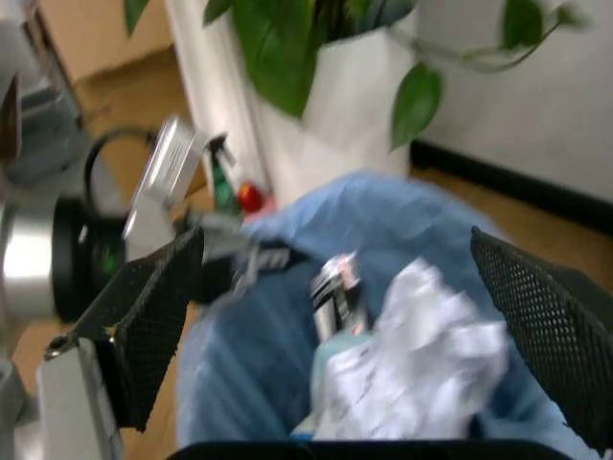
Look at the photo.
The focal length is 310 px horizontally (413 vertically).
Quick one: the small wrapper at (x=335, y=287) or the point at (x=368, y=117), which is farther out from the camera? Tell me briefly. The point at (x=368, y=117) is more distant.
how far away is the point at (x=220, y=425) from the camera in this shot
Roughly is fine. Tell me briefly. Depth: 234 mm.
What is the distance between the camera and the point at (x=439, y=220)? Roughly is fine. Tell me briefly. Its depth is about 237 mm.
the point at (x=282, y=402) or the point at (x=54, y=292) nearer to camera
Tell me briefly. Going with the point at (x=54, y=292).
